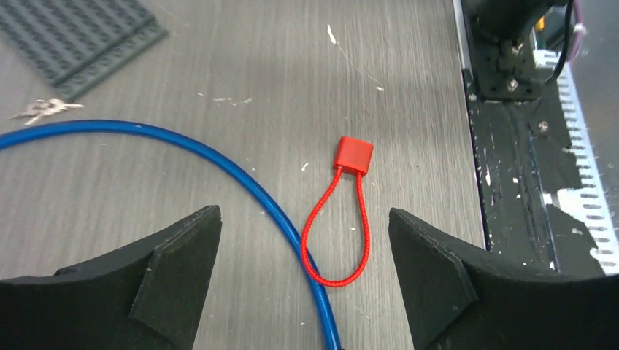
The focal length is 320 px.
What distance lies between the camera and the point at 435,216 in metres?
0.307

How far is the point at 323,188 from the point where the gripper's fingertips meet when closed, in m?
0.163

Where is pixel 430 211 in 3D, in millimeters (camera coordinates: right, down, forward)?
(118, 35, 309)

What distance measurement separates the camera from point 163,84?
33.9 centimetres

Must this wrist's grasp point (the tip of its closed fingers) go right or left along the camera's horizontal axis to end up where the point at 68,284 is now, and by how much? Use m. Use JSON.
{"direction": "left", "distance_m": 0.041}

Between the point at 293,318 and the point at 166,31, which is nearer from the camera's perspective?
the point at 293,318

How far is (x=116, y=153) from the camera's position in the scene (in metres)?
0.312

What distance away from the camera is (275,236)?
0.965 feet

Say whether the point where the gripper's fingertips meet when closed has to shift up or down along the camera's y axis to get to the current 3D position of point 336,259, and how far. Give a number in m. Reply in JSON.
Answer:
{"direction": "down", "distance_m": 0.059}

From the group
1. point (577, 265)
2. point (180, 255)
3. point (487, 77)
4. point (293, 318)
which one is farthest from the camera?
point (487, 77)

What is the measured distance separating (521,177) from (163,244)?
349 mm

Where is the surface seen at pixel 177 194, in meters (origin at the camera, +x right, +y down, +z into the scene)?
(-0.127, 0.018, 0.302)

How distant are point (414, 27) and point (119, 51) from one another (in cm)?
33.9

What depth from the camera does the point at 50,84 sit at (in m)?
0.332

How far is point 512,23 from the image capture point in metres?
0.337

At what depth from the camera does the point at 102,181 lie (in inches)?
11.93

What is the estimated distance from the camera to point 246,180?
11.85 inches

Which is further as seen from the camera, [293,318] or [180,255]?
[293,318]

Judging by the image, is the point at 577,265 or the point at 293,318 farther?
the point at 577,265

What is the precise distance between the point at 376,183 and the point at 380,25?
0.654 feet

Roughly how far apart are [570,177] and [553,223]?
0.057 metres

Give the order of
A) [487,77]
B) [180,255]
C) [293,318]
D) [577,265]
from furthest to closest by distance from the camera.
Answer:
1. [487,77]
2. [577,265]
3. [293,318]
4. [180,255]

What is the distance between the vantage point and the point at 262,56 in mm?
356

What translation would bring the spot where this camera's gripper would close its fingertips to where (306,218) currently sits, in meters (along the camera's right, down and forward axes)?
(0.001, 0.022, 0.151)

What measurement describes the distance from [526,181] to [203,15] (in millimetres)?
403

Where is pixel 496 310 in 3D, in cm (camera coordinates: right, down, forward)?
(3.9, 2.8, 6.5)

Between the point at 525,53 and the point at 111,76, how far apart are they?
1.528ft
